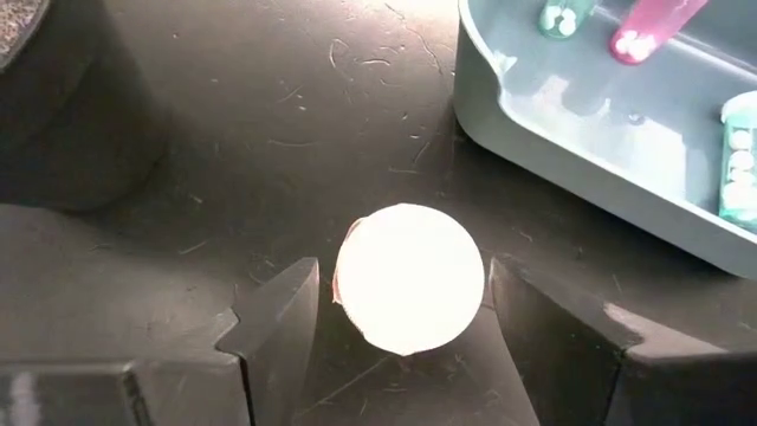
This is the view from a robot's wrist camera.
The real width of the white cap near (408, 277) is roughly four centimetres.
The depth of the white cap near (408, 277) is twelve centimetres.
